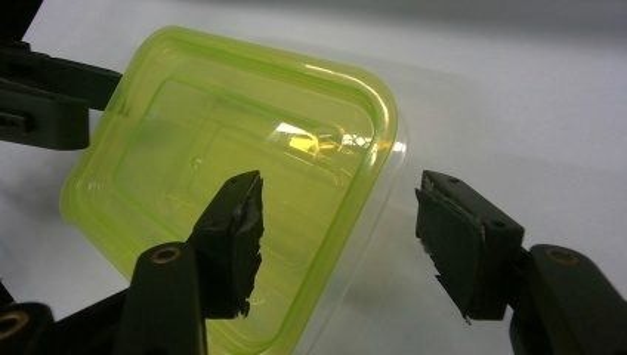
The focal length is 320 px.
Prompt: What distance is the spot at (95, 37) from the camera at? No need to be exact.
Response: 29 cm

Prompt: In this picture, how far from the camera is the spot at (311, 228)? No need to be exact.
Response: 16 cm

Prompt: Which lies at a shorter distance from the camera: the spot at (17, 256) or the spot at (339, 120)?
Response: The spot at (339, 120)

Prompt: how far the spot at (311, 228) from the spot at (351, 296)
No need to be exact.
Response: 4 cm

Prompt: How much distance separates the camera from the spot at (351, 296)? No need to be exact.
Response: 14 cm

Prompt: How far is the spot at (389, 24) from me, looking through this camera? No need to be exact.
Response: 17 cm

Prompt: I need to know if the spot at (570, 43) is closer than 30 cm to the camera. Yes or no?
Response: Yes

